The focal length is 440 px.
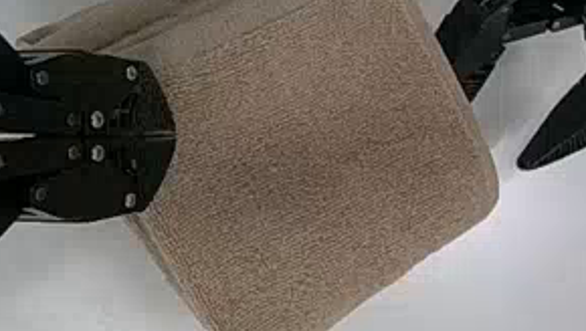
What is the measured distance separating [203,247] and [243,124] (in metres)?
0.058

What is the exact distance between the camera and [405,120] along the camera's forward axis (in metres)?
0.216

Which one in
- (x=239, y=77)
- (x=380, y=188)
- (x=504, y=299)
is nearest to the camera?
(x=239, y=77)

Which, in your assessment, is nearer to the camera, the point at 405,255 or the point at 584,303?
the point at 405,255

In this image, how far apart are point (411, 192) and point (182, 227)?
11.4 cm

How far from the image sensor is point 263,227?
0.678 ft

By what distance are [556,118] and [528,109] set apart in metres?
0.039

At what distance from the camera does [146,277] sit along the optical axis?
0.258m

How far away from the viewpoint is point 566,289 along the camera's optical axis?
1.304 ft

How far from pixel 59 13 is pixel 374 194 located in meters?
0.177

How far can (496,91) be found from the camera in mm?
315

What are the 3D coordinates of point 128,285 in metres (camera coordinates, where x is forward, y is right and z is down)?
(0.256, -0.091, 0.067)

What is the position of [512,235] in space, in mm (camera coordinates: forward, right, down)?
(356, 182, 58)

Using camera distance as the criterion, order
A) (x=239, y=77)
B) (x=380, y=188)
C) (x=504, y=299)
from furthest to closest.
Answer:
(x=504, y=299) → (x=380, y=188) → (x=239, y=77)

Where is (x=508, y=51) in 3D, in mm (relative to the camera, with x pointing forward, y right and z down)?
(310, 160, -84)

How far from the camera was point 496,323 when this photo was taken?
37.4 cm

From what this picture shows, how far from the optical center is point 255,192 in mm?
202

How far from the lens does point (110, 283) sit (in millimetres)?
252

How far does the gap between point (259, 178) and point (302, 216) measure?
1.14 inches

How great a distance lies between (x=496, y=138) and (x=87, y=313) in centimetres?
29.5

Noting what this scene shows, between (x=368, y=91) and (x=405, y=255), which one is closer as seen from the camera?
(x=368, y=91)

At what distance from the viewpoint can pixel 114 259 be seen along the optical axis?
0.818ft

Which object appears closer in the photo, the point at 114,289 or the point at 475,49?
the point at 475,49
